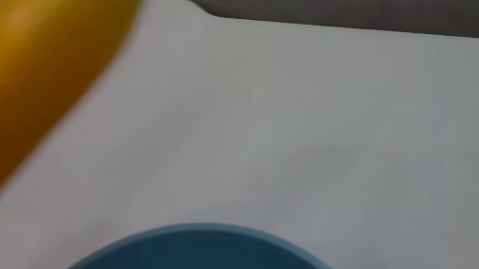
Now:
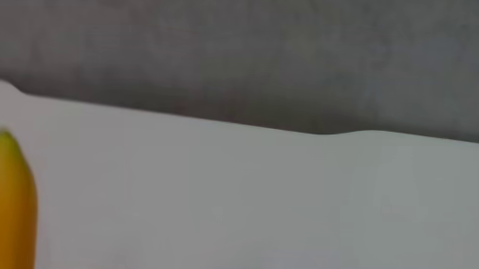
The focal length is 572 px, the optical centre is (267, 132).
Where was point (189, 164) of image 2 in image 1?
[412, 107]
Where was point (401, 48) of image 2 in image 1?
out of view
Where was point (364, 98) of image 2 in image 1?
out of view
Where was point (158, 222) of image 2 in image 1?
[394, 197]
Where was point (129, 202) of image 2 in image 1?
[352, 167]
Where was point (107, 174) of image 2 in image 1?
[318, 127]
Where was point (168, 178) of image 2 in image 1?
[391, 130]
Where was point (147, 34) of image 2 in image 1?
out of view
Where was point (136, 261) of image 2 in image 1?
[380, 257]
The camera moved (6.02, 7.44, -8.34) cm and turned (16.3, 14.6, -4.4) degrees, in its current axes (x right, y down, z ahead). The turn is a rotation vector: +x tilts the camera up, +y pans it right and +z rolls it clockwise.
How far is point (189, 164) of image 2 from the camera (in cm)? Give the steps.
Match in image 1: (412, 107)
Lens distortion: small
Corrected for the turn = (412, 107) rotated by (-16.3, -14.6, 4.4) degrees = (260, 277)
Shift in y = 277 - 164 = 113 px
Pixels from centre = 277 - 132 = 145 px
Depth = (focal length * move down - pixels from centre * move ahead) / shift = (572 * 7.44 - 145 * (-8.34)) / 113 = (4255.68 - (-1209.3)) / 113 = 5464.98 / 113 = 48.4 cm
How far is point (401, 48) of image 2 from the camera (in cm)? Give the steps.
Match in image 1: out of view, so can't triangulate
Depth by eye ≈ 49.5 cm
